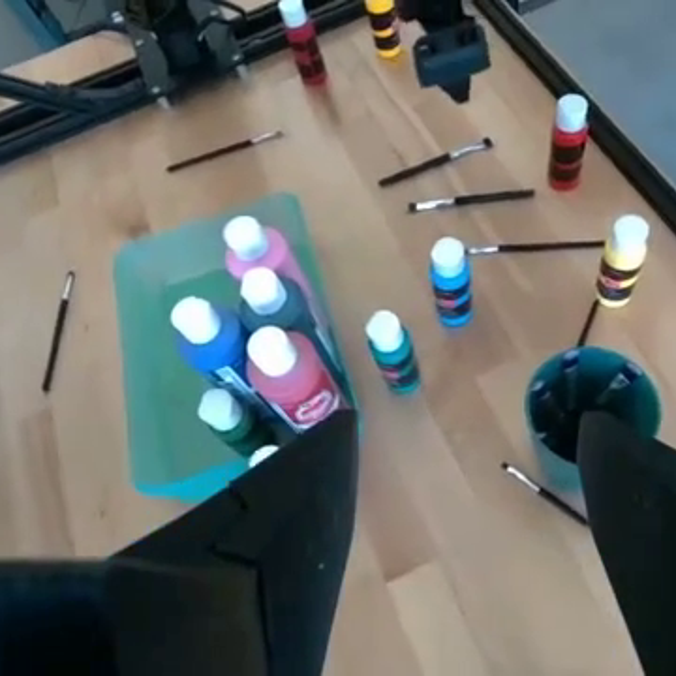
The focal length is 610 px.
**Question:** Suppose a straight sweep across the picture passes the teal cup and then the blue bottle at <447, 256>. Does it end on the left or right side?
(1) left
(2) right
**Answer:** 1

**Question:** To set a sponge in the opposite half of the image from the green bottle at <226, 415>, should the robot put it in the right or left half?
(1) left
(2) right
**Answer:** 2

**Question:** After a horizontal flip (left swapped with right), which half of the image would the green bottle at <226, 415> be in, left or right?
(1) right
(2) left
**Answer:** 1

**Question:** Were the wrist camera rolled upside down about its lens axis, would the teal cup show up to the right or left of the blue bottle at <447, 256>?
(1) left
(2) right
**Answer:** 1

